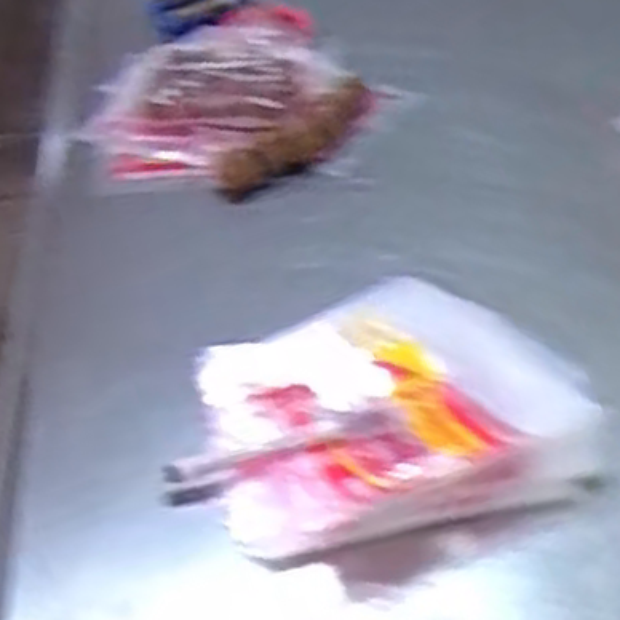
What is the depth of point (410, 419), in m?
0.683
